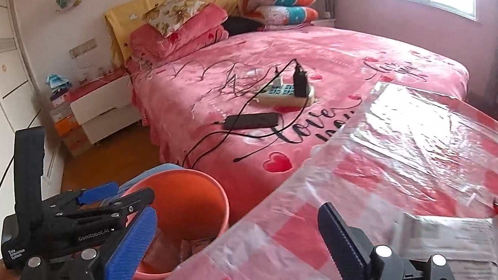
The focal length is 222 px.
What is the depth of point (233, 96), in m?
0.712
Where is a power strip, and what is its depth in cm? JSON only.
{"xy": [283, 93], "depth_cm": 63.1}
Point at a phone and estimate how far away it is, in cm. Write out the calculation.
Pixel: (251, 122)
Opposite edges: (223, 123), (279, 120)
Apparent size = √((279 − 223)² + (123 − 120)²) = 56 px
Actual size ≈ 14.4 cm
Distance from the camera = focal length × actual size ÷ apparent size = 222 × 14.4 ÷ 56 = 57.1 cm
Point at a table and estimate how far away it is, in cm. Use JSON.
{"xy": [398, 161], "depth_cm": 23.8}
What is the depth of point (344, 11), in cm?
226.1
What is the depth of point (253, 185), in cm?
38.3
